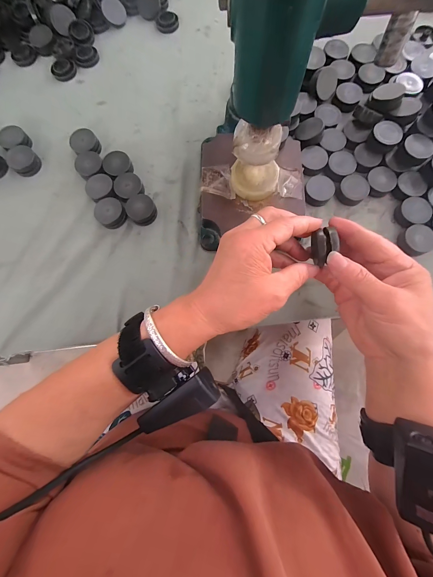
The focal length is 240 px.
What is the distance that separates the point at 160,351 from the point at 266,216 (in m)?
0.138

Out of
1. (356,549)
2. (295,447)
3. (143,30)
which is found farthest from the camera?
(143,30)

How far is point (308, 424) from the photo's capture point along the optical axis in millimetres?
317

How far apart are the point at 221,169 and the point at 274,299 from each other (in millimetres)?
170

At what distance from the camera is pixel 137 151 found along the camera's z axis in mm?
313

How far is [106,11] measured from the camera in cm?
34.5

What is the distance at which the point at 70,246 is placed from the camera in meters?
0.287

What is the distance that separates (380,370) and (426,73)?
36.3 centimetres

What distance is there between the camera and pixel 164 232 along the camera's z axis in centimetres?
28.9

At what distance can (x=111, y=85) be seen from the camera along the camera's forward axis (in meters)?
0.337

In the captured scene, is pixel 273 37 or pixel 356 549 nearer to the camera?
pixel 273 37

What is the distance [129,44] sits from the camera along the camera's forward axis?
0.352 meters

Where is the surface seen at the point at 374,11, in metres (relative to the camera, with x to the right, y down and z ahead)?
(0.085, -0.150, 0.132)

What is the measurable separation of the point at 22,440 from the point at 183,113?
383 millimetres

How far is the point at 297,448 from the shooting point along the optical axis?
243 millimetres

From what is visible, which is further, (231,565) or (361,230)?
(361,230)

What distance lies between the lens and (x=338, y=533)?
0.164 meters

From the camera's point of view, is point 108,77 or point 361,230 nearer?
point 361,230

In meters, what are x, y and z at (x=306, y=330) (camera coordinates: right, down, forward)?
(0.126, 0.059, 0.339)

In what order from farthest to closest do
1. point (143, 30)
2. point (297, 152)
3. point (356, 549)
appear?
point (143, 30), point (297, 152), point (356, 549)

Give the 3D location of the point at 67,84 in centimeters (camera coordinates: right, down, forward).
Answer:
(-20.6, -28.4, 33.7)

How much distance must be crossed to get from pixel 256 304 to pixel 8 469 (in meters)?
0.199

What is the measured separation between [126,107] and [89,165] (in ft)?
0.349
